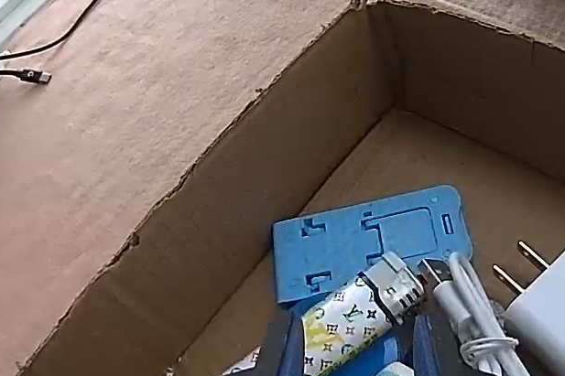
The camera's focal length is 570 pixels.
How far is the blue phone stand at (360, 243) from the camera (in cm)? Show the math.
Real size ≈ 7.6 cm
Endpoints: (274, 269), (463, 214)
Size in the image = √((463 − 274)² + (269 − 214)²) = 197 px
Depth = focal length × real size ÷ size in the image = 570 × 7.6 ÷ 197 = 22.0 cm
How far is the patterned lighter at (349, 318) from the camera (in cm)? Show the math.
Real size ≈ 2.2 cm
Endpoints: (331, 293), (369, 345)
Size in the image = √((369 − 331)² + (345 − 293)²) = 64 px
Depth = focal length × real size ÷ size in the image = 570 × 2.2 ÷ 64 = 19.6 cm
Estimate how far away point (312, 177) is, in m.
0.238
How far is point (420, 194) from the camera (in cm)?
22.3
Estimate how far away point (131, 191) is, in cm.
28.0
